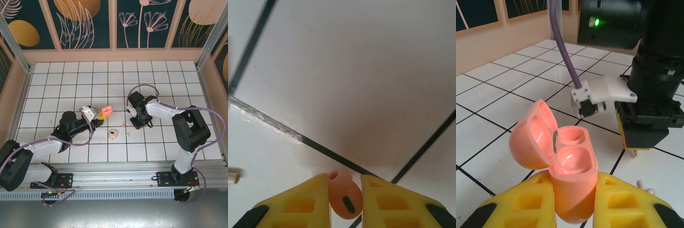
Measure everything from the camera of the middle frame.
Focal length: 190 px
Q: Camera distance of the salmon-pink earbud seen at 344,195, in inches? Format: JSON
A: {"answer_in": 3.1}
Q: Find the depth of pixel 250,190. Measure in inches. Format: JSON
A: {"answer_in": 4.3}
Q: Quick sanity check: pixel 231,190 more than 3 in out from the camera? Format: JSON
A: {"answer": true}
Q: Could you figure out which of pixel 435,164 and pixel 441,206 is farther away? Format: JSON
A: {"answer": "pixel 435,164"}
Q: How far does pixel 243,177 lie from the point of view of this shot, in inches? Format: JSON
A: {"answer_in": 4.2}
